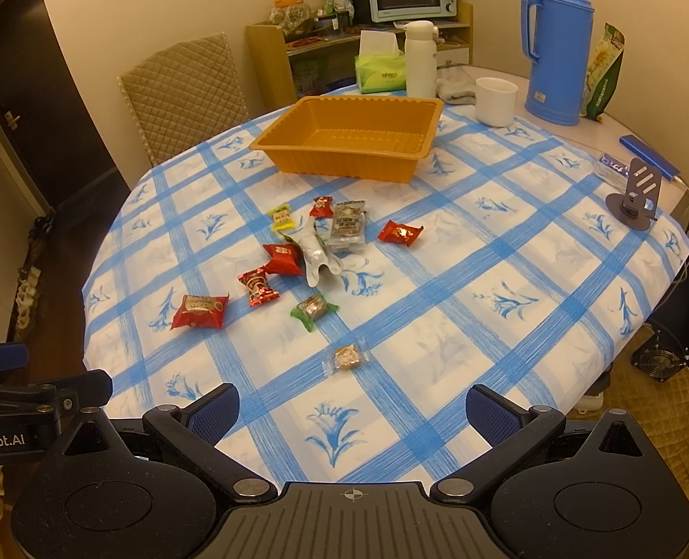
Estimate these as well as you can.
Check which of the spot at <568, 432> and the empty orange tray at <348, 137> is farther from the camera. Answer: The empty orange tray at <348, 137>.
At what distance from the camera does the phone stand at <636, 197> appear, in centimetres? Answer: Approx. 36.7 cm.
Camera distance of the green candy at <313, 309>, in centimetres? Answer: Approx. 35.8 cm.
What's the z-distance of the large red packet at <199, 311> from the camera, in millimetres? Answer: Approx. 361 mm.
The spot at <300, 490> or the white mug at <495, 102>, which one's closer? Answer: The spot at <300, 490>.
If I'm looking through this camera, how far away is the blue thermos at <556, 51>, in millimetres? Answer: Approx. 496 mm.
